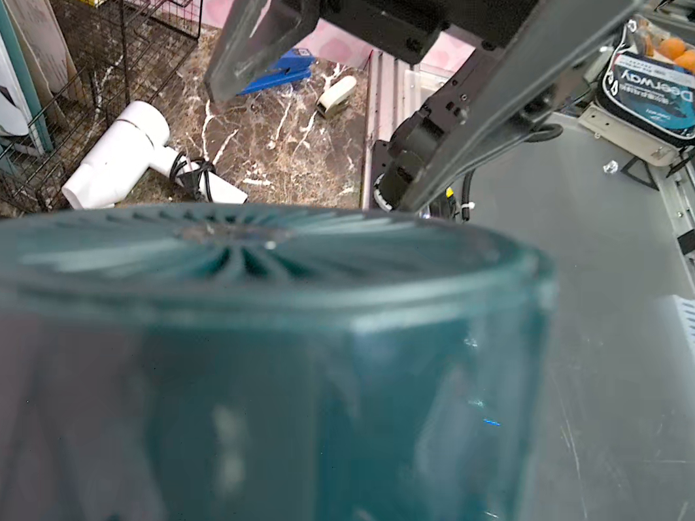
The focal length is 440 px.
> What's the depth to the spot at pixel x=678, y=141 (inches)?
35
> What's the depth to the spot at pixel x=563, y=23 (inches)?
5
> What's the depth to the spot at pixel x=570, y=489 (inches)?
23
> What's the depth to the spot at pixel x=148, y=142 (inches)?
20
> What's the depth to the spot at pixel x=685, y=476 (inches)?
25
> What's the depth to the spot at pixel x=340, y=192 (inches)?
26
